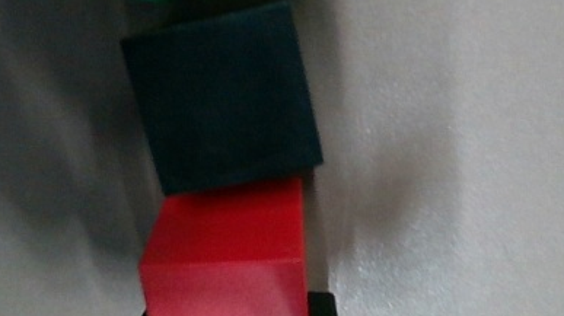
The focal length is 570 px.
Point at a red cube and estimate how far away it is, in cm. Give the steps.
Pixel: (222, 267)
Edges: (144, 288), (305, 279)
Size in the image = sqrt((305 - 144)**2 + (288 - 279)**2) = 161 px
Real size ~ 3.5 cm
Depth = focal length * real size / size in the image = 570 * 3.5 / 161 = 12.4 cm
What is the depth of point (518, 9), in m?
0.141
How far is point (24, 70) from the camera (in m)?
0.148
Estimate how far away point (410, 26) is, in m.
0.142
